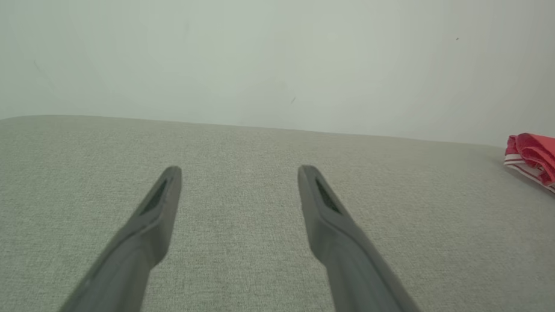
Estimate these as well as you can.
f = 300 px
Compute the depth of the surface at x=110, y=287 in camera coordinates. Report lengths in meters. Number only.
0.060
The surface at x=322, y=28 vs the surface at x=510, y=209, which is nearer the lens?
surface at x=510, y=209
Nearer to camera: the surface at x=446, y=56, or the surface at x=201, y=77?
surface at x=201, y=77
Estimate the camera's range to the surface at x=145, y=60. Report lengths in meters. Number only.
0.576
